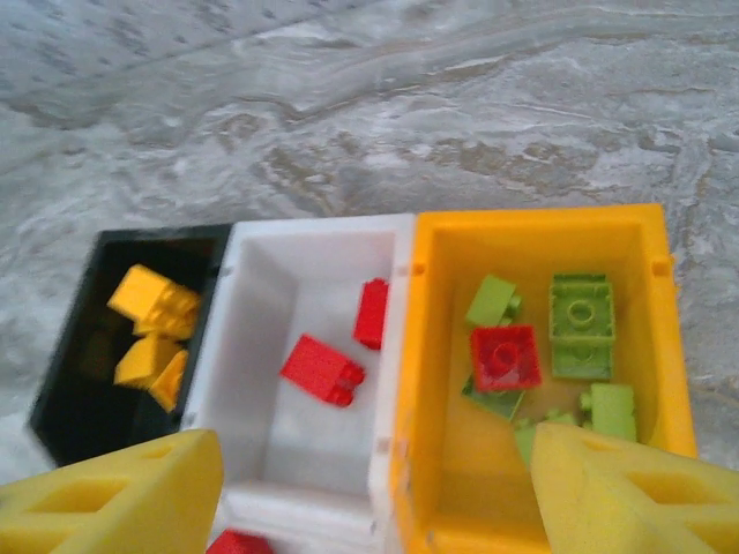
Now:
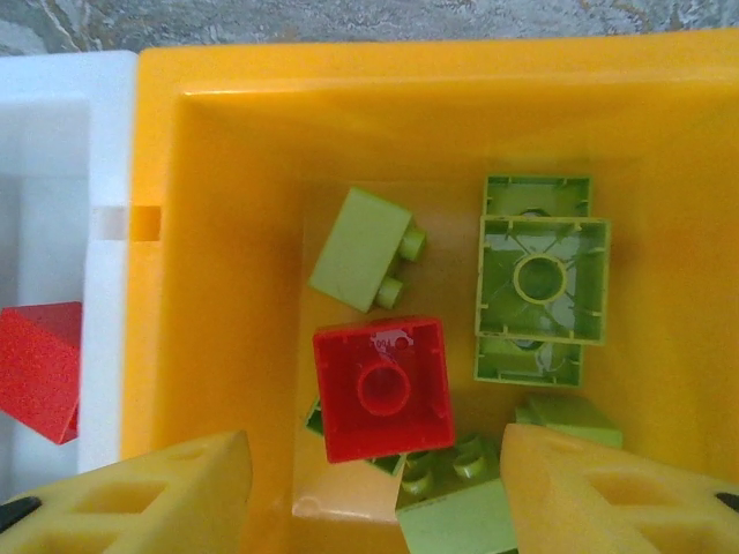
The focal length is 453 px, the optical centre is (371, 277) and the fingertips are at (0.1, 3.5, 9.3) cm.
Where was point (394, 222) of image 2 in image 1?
[507, 288]
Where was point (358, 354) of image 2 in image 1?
[493, 339]
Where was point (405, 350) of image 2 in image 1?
[516, 340]
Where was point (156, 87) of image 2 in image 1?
[424, 225]
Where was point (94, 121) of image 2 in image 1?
[397, 238]
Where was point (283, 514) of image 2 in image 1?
[439, 451]
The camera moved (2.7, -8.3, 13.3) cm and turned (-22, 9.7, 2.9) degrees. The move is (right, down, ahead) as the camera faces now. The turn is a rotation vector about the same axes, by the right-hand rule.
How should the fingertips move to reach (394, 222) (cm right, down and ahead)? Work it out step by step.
Match in image 1: (507, 288)
Lens distortion: small
Without the rotation = (507, 288) rotated by (22, -9.7, -2.9) degrees = (428, 104)
Shift in y = 104 − 222 = -118 px
Pixels from centre = 104 − 277 = -173 px
Depth = (focal length × move down − pixels from centre × move ahead) / shift = (453 × (-8.3) − (-173) × 13.3) / (-118) = (-3759.9 − (-2300.9)) / (-118) = -1459 / (-118) = 12.4 cm
Right of the camera = (x − centre x) × depth / focal length = (394 − 371) × 12.4 / 453 = 0.6 cm
Down from the camera = (y − centre y) × depth / focal length = (222 − 277) × 12.4 / 453 = -1.5 cm
From the fingertips = (right, down, depth) − fingertips = (0.6, -1.5, 12.4) − (0.1, 3.5, 9.3) = (0.5, -5.0, 3.1) cm
Between the fingers? no
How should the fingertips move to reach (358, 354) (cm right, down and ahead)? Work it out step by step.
Match in image 1: (493, 339)
Lens distortion: small
Without the rotation = (493, 339) rotated by (22, -9.7, -2.9) degrees = (413, 158)
Shift in y = 158 − 354 = -196 px
Pixels from centre = 158 − 277 = -119 px
Depth = (focal length × move down − pixels from centre × move ahead) / shift = (453 × (-8.3) − (-119) × 13.3) / (-196) = (-3759.9 − (-1582.7)) / (-196) = -2177.2 / (-196) = 11.1 cm
Right of the camera = (x − centre x) × depth / focal length = (358 − 371) × 11.1 / 453 = -0.3 cm
Down from the camera = (y − centre y) × depth / focal length = (354 − 277) × 11.1 / 453 = 1.9 cm
From the fingertips = (right, down, depth) − fingertips = (-0.3, 1.9, 11.1) − (0.1, 3.5, 9.3) = (-0.4, -1.6, 1.8) cm
Between the fingers? no
